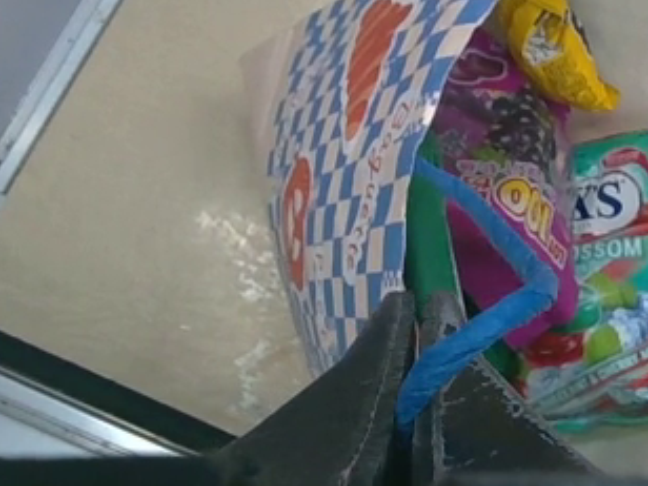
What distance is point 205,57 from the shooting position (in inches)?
20.69

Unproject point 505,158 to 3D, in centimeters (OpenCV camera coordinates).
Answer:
(8.8, -4.1, 38.7)

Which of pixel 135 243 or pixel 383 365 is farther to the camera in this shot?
pixel 135 243

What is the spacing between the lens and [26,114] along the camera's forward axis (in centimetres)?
54.1

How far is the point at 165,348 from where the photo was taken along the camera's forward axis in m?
0.509

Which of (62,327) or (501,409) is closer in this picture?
(501,409)

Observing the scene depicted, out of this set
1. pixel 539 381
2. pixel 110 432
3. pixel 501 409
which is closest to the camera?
pixel 501 409

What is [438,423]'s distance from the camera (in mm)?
88

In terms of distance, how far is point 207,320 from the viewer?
20.10 inches

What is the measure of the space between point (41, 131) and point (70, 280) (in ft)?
0.313

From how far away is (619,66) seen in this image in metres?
0.434

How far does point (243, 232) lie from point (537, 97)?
0.197m

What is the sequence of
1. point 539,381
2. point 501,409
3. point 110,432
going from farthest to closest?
1. point 110,432
2. point 539,381
3. point 501,409

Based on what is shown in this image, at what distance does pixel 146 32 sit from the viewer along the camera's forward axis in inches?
20.75

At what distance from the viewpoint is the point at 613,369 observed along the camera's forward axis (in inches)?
16.53

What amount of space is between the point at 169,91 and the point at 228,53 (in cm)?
4.3

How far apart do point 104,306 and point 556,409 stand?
267 millimetres

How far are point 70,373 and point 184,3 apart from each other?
0.765 feet

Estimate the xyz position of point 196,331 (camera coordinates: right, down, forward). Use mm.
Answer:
(-73, 51, 510)

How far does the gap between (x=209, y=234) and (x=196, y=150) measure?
0.053m

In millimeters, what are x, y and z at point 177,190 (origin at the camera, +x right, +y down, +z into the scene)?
(-87, -33, 517)

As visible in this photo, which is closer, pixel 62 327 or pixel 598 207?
pixel 598 207

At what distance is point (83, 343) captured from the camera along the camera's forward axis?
50.9 centimetres
